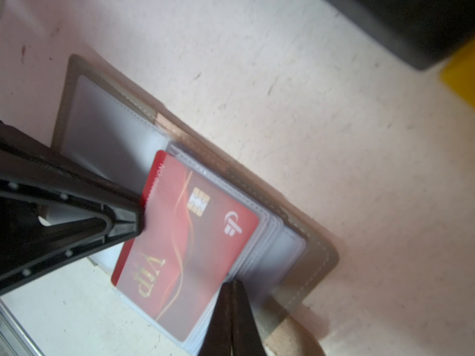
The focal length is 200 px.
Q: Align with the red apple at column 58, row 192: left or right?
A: I can't spot any red apple.
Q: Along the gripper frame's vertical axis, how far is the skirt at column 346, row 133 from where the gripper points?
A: I don't see the skirt anywhere in the frame.
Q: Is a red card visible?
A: yes
